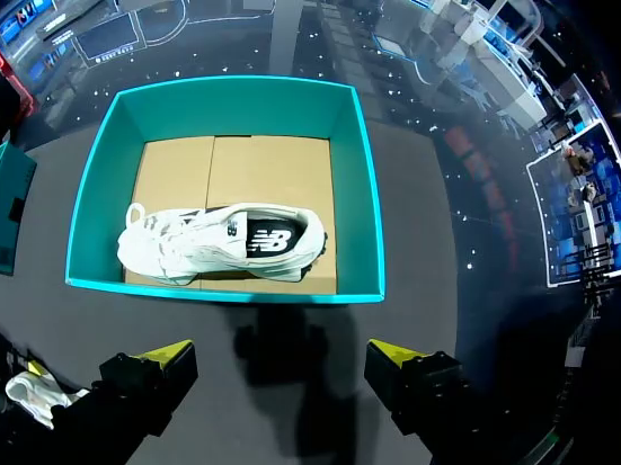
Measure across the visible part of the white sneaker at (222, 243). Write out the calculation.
Real span ≈ 7.3 cm
Opposite edges: (222, 207), (222, 272)
Span in pixels = 272 − 207 = 65 px
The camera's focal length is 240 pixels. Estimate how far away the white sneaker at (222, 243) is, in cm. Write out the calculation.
Depth = focal length × real span ÷ span in pixels = 240 × 7.3 ÷ 65 = 27.0 cm
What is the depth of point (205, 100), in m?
0.30
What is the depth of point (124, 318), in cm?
33.2
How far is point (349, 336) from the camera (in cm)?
36.0
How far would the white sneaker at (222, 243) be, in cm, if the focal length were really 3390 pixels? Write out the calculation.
Depth = focal length × real span ÷ span in pixels = 3390 × 7.3 ÷ 65 = 380.7 cm
